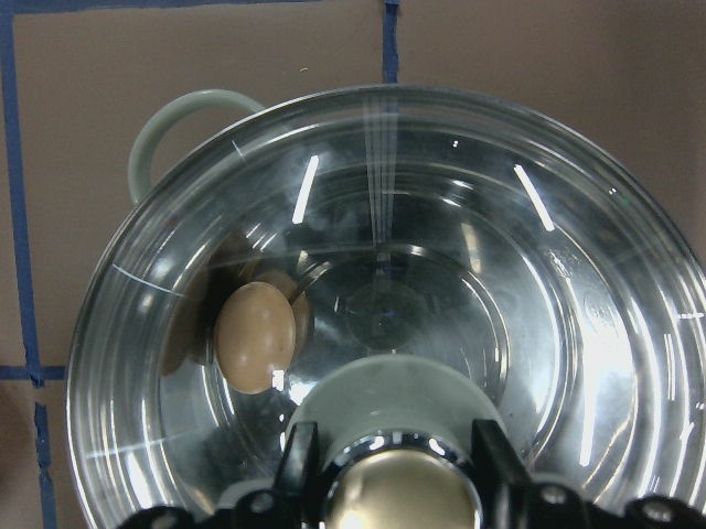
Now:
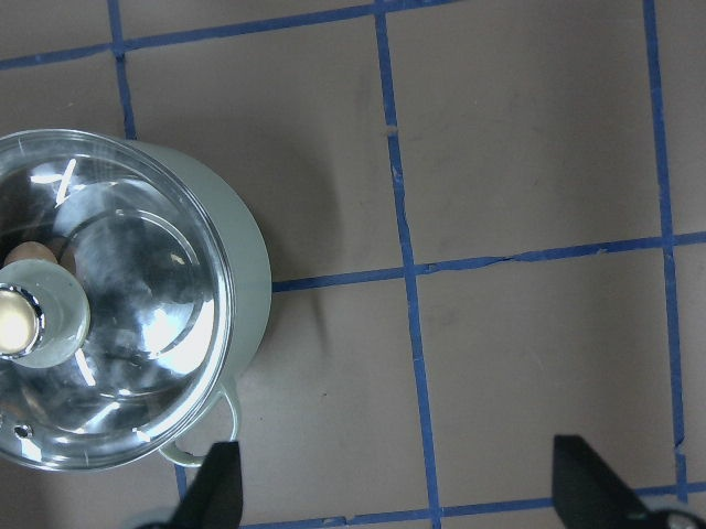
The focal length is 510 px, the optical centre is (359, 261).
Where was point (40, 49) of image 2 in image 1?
out of view
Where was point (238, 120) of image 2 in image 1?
[561, 120]
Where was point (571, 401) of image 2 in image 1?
out of view
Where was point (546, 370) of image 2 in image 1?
out of view
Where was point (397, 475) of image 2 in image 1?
out of view
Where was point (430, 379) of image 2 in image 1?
out of view
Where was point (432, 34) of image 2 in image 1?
out of view
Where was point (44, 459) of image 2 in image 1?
out of view
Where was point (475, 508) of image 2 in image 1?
out of view
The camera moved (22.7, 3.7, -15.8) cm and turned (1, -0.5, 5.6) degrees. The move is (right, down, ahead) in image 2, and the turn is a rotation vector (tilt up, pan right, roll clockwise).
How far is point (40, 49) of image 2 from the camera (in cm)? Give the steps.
Match in image 1: out of view, so can't triangulate
Depth by eye ≈ 46.9 cm
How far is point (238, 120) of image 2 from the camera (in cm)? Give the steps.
Match in image 1: (561, 120)
Lens distortion: small
Corrected for the turn = (561, 120) rotated by (-1, 0.5, -5.6) degrees = (551, 110)
Disparity in x = 551 - 238 = 313 px
Pixels from centre = 551 - 359 = 192 px
Depth = (focal length × move right - pixels from centre × move ahead) / disparity = (510 × 22.7 - 192 × (-15.8)) / 313 = (11577 - (-3033.6)) / 313 = 14610.6 / 313 = 46.7 cm
